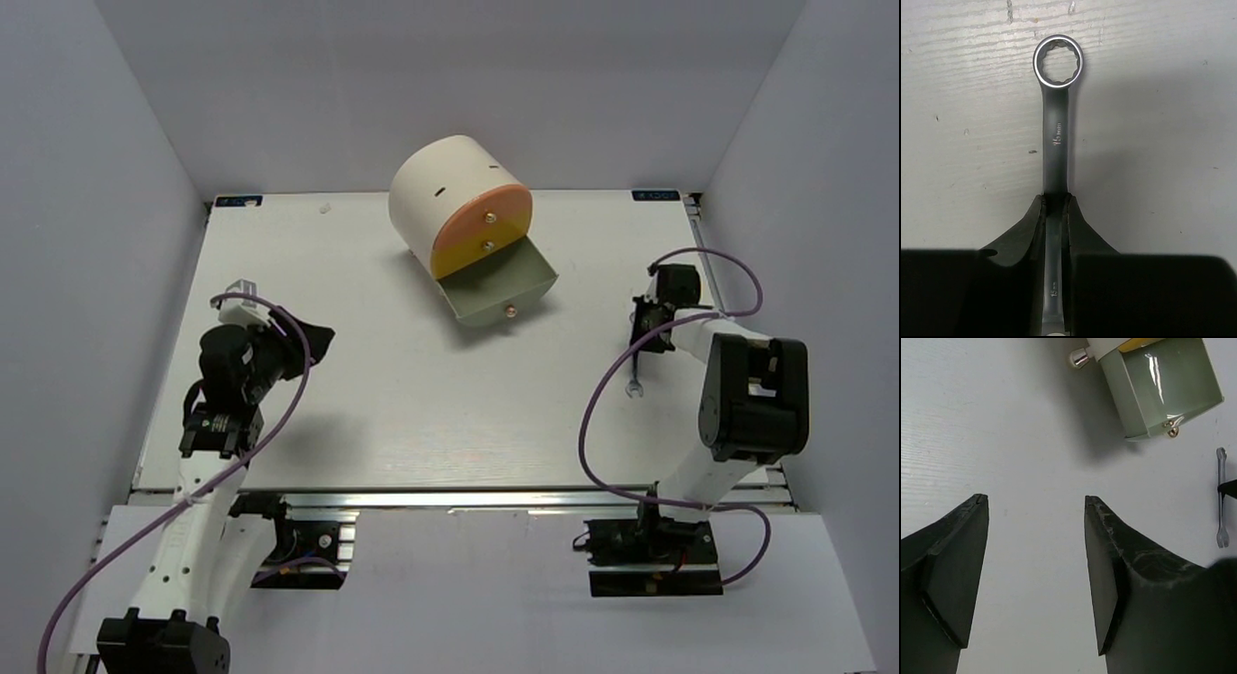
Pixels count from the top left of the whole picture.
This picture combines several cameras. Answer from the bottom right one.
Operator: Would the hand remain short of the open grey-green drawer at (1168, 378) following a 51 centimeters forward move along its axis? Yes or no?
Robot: No
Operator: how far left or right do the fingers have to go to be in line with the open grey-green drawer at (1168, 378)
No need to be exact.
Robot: Right 16 centimeters
